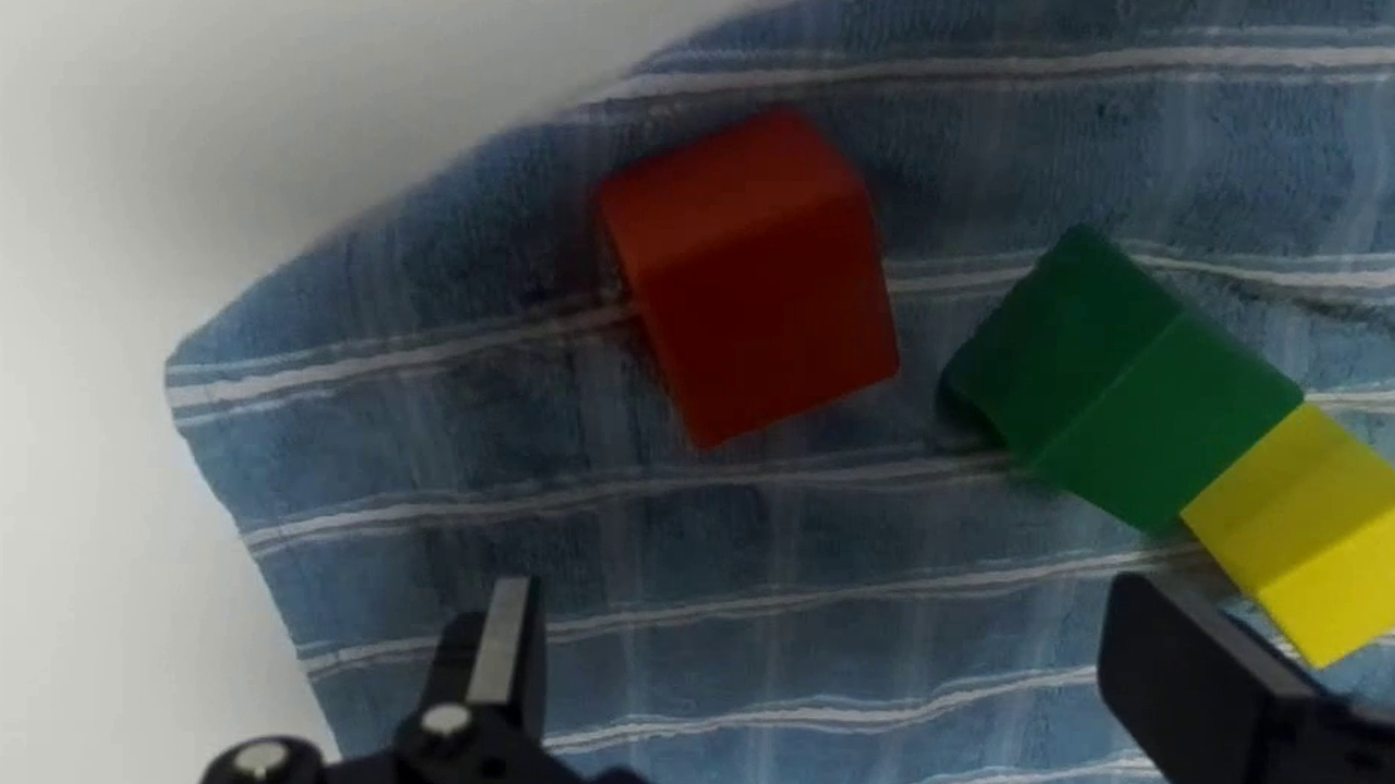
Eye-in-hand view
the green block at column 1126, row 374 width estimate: 69 mm.
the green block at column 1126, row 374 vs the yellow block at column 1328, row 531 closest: The green block.
